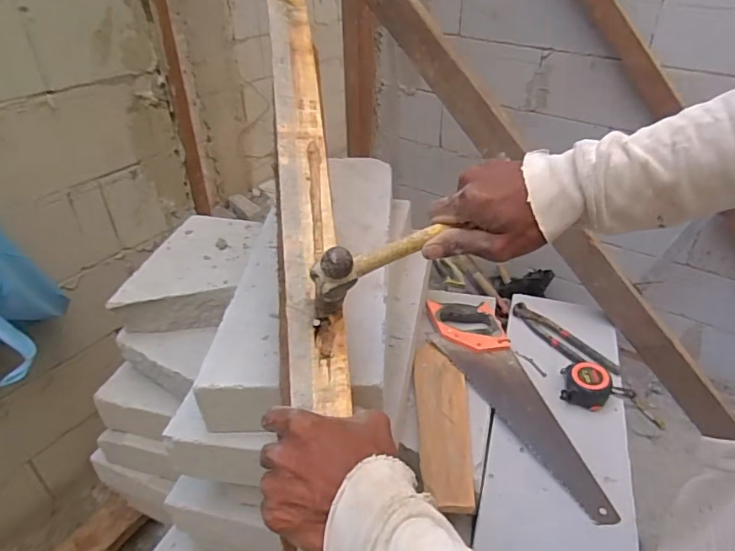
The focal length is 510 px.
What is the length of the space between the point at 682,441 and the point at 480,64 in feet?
4.745

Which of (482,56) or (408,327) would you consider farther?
(482,56)

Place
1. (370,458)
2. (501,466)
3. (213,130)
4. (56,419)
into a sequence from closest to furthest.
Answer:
(370,458) → (501,466) → (56,419) → (213,130)

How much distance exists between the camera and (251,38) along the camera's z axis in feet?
8.503

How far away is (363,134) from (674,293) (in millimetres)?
1350

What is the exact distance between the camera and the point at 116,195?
1297mm

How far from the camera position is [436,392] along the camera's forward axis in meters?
0.774

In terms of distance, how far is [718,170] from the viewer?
38.3 centimetres

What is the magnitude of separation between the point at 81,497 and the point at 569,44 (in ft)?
6.503

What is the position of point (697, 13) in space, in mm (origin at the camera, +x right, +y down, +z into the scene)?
(906, -719, 1316)

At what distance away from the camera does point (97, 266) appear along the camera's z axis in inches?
51.63

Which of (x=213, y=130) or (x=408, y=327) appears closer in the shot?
(x=408, y=327)

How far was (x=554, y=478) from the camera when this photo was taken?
26.81 inches

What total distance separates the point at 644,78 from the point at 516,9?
0.471 meters

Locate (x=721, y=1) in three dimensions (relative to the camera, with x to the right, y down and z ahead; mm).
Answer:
(954, -739, 1284)

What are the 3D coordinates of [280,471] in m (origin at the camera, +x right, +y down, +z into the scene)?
(-0.065, 0.149, 0.393)

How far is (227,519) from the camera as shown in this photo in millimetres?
665

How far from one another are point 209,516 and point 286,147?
47.6cm

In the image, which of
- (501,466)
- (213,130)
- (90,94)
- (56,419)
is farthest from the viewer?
(213,130)

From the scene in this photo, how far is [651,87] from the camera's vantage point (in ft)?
4.669

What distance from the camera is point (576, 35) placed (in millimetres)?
1542

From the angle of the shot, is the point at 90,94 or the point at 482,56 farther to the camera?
the point at 482,56

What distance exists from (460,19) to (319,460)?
1732mm
